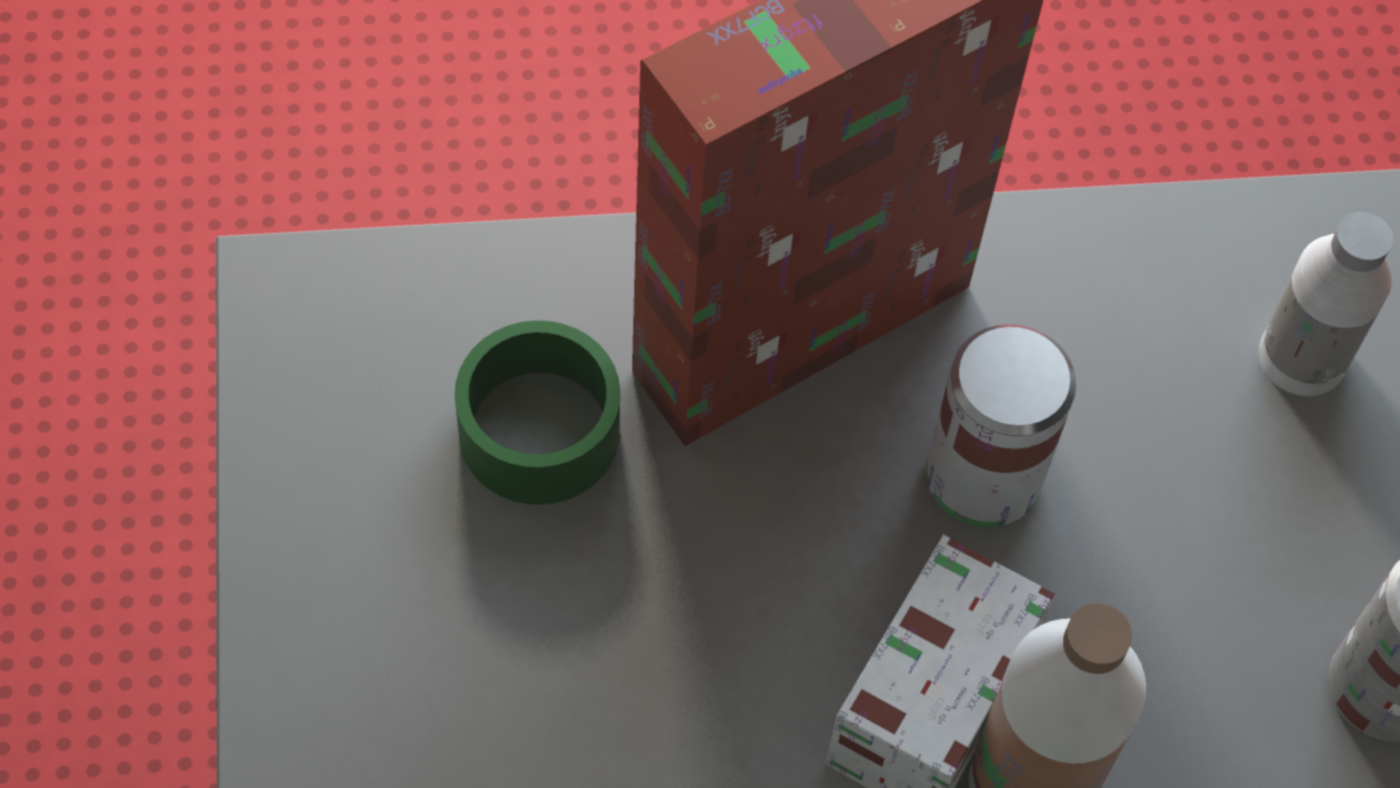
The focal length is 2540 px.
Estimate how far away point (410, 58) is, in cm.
232.5
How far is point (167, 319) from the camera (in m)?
2.189
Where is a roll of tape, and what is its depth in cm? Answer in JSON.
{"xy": [531, 357], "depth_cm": 143.8}
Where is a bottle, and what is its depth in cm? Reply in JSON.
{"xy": [1328, 306], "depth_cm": 138.3}
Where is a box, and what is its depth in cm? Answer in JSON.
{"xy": [936, 673], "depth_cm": 129.9}
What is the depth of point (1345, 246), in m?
1.355
